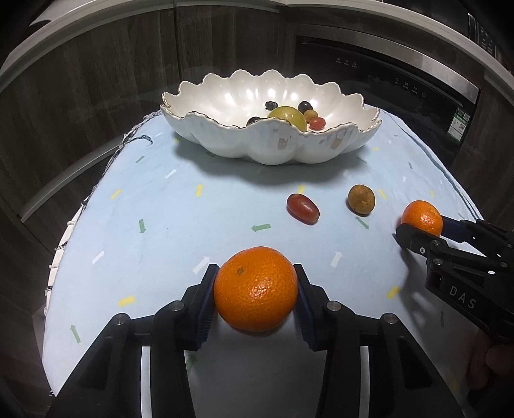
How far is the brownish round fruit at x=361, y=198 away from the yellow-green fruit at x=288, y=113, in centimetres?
The actual distance between the brownish round fruit at x=361, y=198 and the yellow-green fruit at x=288, y=113 is close to 11.5 cm.
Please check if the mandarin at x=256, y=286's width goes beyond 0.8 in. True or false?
true
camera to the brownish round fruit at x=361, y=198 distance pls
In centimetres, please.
Along the camera's viewing axis, the brownish round fruit at x=361, y=198 is 15.4 cm out.
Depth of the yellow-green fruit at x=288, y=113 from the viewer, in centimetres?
The range from the camera to the yellow-green fruit at x=288, y=113 is 18.7 cm.
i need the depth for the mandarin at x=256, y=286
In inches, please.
The mandarin at x=256, y=286 is at a depth of 3.4 in.
